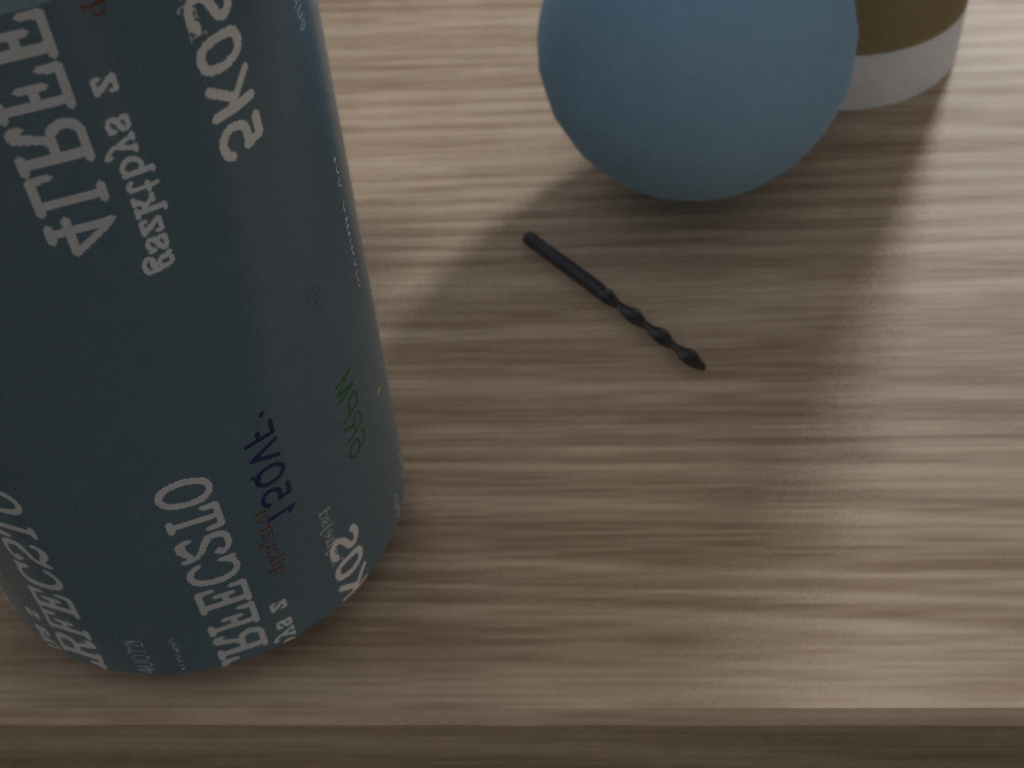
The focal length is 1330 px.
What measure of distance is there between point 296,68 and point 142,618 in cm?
9.0

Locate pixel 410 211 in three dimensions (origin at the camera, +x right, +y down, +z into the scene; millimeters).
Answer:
(-23, -39, 300)

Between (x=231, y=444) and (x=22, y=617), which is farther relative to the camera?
(x=22, y=617)

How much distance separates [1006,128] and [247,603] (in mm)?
209

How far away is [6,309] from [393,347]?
0.121 metres

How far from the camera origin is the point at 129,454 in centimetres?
17.5

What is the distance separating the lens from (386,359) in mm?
268

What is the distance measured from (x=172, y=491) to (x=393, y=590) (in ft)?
0.190

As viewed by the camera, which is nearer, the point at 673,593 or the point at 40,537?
the point at 40,537

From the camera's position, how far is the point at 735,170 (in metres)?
0.266

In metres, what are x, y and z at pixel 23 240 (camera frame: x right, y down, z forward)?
(-0.054, -0.016, 0.148)

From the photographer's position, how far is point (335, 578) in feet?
0.709

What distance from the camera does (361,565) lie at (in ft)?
0.726

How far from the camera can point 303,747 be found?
22.1 centimetres

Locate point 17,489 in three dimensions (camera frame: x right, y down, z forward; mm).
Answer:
(-67, 14, 181)

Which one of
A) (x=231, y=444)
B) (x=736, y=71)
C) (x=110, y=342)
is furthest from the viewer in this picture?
(x=736, y=71)

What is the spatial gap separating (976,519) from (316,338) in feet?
0.402

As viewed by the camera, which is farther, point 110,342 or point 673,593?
point 673,593

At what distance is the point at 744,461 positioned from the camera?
24.5 cm

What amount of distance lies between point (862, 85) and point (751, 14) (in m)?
0.074

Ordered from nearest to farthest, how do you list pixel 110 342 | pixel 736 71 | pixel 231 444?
pixel 110 342 < pixel 231 444 < pixel 736 71

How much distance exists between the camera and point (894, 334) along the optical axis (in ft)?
0.868

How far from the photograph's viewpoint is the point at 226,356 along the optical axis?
17.2 centimetres
